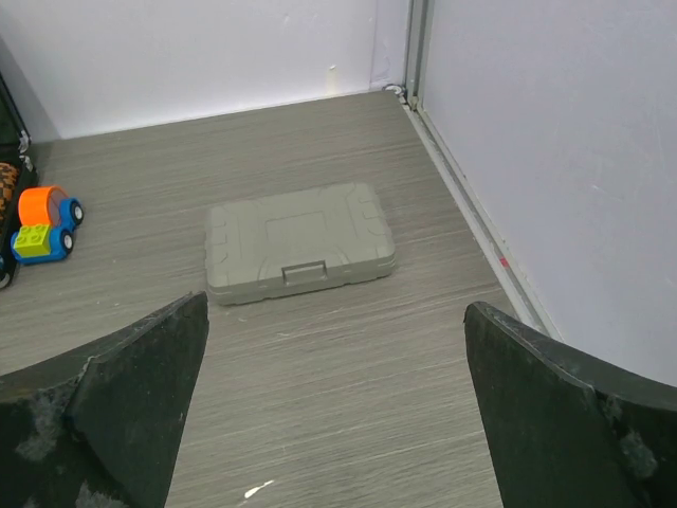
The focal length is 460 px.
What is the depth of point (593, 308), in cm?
43.4
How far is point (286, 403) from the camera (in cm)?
42.7
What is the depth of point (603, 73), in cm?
36.7
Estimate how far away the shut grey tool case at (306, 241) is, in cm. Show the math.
Actual size ≈ 20.1 cm
Endpoints: (205, 258), (390, 227)
Size in the image = √((390 − 205)² + (258 − 227)²) = 188 px
Distance from the camera = focal length × actual size / size in the image = 460 × 20.1 / 188 = 49.2 cm
